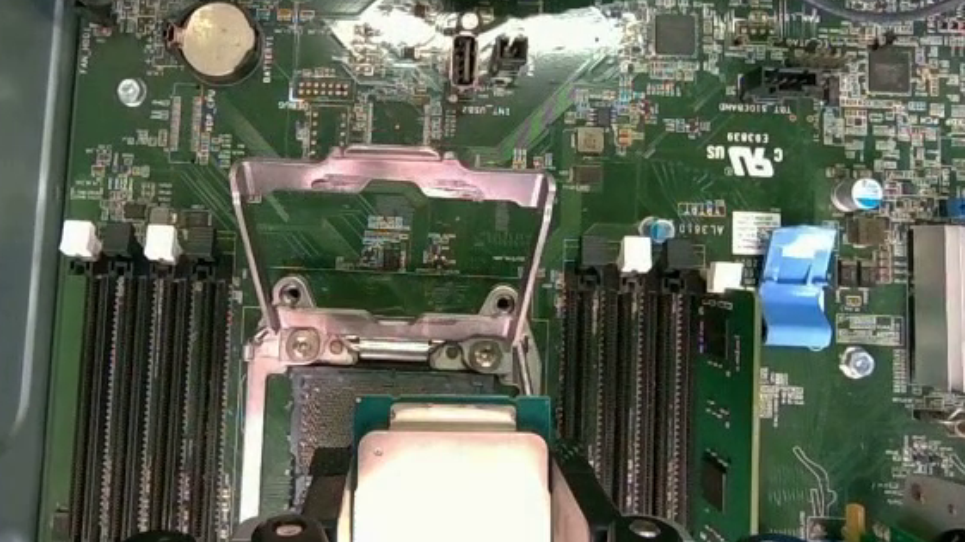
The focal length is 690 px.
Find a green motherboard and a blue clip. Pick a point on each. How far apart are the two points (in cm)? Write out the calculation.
Green motherboard: pixel (623, 92), depth ≈ 18.3 cm
Blue clip: pixel (799, 255), depth ≈ 17.3 cm
Offset across the image ≈ 6.0 cm
Depth offset = 18.3 − 17.3 = 1.0 cm
Straight-line distance = √(offset across the image² + depth offset²) = √(6.0² + 1.0²) = 6.1 cm
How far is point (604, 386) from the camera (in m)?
0.173
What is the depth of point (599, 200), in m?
0.181
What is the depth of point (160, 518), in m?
0.173
